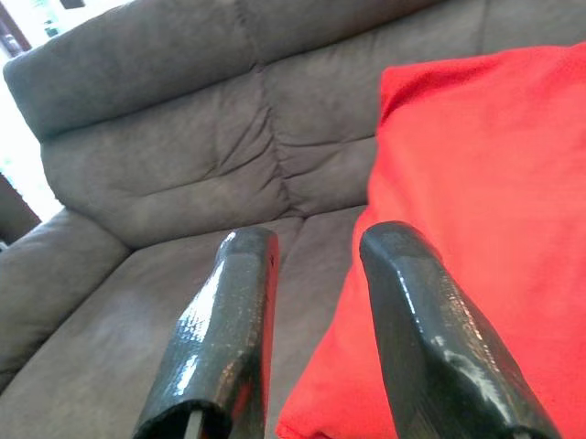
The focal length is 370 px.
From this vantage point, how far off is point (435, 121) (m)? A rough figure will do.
I'd estimate 0.56 m.
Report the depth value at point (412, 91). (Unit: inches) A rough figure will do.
25 in from the camera.
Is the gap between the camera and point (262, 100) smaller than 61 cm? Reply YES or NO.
NO.
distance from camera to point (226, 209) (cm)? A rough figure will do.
Depth: 84 cm.
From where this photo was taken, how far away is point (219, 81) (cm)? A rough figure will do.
79 cm, roughly.
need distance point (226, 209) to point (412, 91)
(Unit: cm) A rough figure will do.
About 45 cm, straight-line.
